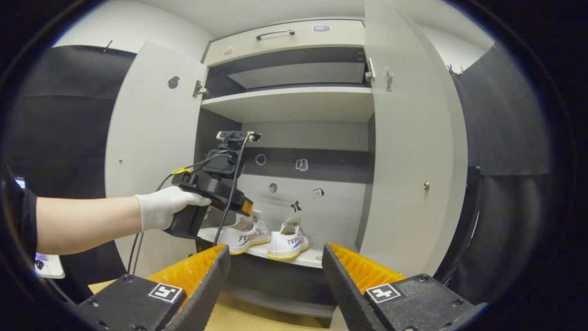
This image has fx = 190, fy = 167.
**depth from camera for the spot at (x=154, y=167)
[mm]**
350mm from the camera.

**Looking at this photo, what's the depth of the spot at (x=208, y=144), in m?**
About 0.549m from the camera.

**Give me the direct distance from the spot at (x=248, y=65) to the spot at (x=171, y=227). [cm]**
Around 55.7cm, point to point.

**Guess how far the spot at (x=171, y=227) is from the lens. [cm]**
22.6cm from the camera.

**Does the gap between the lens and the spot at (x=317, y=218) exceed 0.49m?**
yes

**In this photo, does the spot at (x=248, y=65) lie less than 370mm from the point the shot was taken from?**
no

